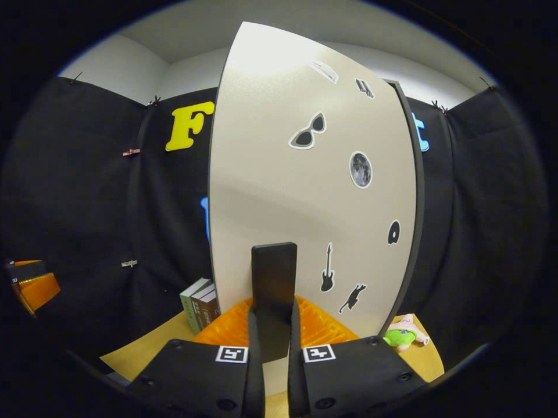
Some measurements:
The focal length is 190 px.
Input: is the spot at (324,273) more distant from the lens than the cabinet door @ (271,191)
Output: yes
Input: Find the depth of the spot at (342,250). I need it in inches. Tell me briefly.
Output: It's roughly 6.2 inches from the lens.
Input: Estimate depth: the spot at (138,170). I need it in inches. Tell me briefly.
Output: 27.3 inches, roughly.
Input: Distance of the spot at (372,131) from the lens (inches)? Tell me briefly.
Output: Somewhere near 6.6 inches.
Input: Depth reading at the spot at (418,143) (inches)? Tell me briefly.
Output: It's roughly 8.0 inches from the lens.
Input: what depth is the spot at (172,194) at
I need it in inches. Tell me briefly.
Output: I'd say 27.3 inches.
